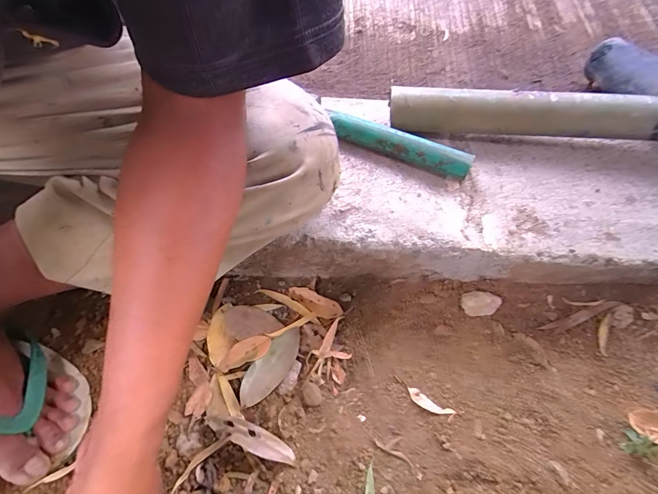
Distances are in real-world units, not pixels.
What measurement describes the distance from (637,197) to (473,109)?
10.00 inches

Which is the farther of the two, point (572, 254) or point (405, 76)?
point (405, 76)

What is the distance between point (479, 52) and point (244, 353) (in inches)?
27.82

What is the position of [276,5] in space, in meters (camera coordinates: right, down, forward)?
(-0.029, -0.135, 0.196)

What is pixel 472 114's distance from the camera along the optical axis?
441mm

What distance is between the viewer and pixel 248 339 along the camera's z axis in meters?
0.459

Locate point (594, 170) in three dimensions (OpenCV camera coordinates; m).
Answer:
(0.374, -0.108, 0.494)

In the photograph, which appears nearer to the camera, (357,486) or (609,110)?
(357,486)

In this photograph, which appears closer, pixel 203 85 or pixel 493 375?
pixel 203 85

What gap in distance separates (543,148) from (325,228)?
349mm

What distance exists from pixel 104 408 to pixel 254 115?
9.60 inches

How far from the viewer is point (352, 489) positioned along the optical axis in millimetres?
387

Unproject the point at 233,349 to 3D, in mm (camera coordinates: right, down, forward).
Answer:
(-123, 133, 454)

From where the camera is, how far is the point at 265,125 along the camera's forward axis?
292 mm

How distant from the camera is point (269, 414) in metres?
0.415

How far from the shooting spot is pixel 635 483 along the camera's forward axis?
0.386 metres

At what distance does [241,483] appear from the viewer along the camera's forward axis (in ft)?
1.254

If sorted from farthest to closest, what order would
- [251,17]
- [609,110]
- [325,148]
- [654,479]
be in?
1. [609,110]
2. [654,479]
3. [325,148]
4. [251,17]

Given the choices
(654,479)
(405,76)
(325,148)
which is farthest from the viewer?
(405,76)

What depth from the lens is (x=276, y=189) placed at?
0.298 m

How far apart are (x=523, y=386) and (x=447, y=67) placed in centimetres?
55.8

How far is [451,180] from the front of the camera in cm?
44.8

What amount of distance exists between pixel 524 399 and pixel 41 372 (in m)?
0.570
